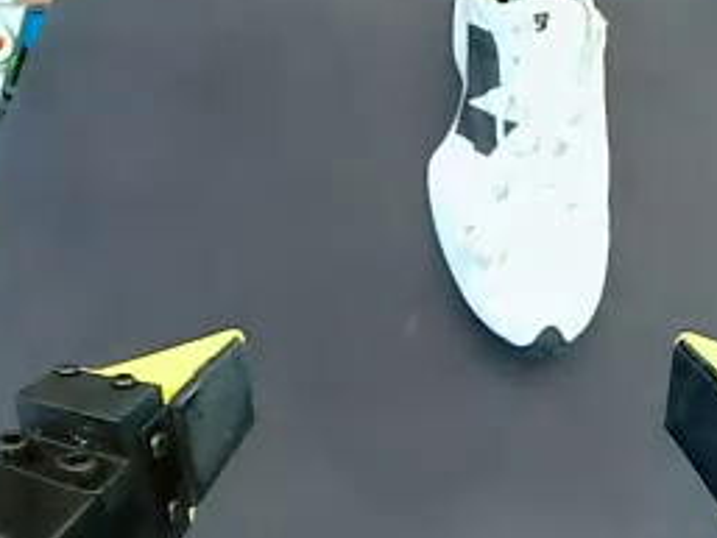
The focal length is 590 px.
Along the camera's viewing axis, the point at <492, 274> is 13 inches out.
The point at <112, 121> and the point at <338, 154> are 7 inches apart.
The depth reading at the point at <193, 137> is 16 inches.
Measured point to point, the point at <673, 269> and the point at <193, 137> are 14 inches apart.
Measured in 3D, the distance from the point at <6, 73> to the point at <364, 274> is 35 inches.
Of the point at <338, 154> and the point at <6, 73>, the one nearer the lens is the point at <338, 154>.
